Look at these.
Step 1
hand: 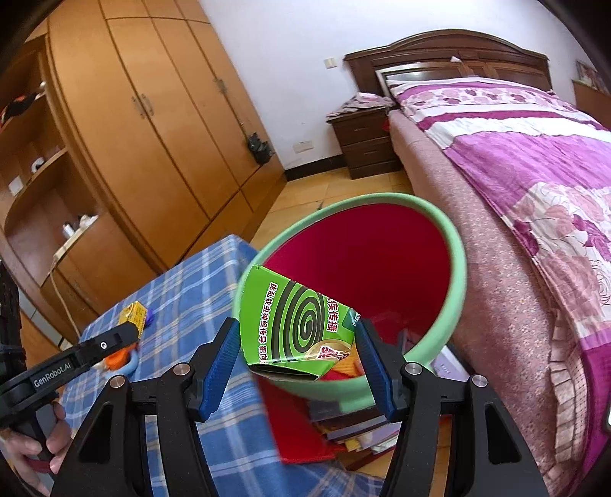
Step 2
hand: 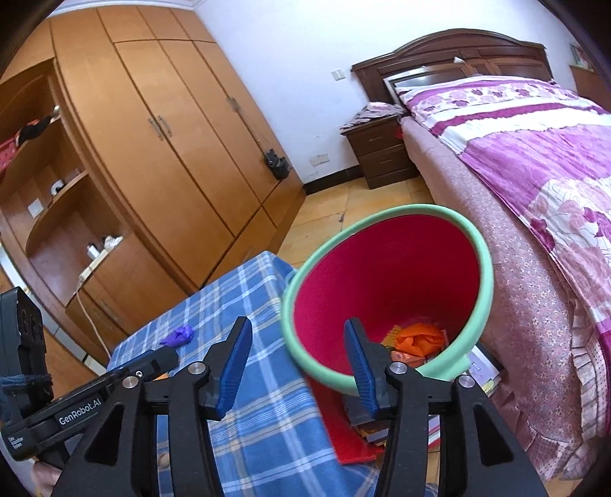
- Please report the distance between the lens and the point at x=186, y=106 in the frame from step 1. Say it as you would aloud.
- One hundred six centimetres
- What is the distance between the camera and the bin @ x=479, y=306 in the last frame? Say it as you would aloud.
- Fifteen centimetres
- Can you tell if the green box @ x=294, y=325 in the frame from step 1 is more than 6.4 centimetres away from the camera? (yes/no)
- Yes
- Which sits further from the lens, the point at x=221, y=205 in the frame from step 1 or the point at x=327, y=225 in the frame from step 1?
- The point at x=221, y=205 in the frame from step 1
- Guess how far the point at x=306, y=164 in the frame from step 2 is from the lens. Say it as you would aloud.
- Two hundred twelve centimetres
